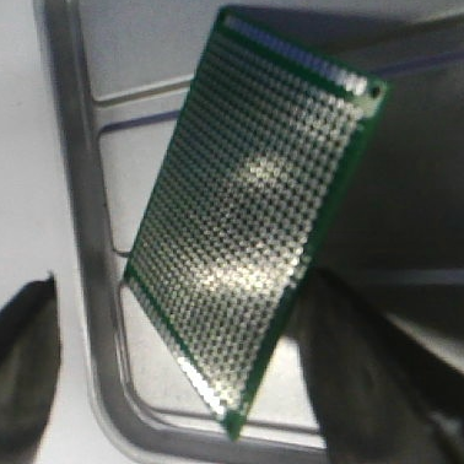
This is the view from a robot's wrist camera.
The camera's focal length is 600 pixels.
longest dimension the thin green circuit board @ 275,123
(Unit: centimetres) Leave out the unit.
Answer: 7.1
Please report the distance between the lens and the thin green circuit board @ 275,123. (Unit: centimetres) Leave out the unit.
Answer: 11.8
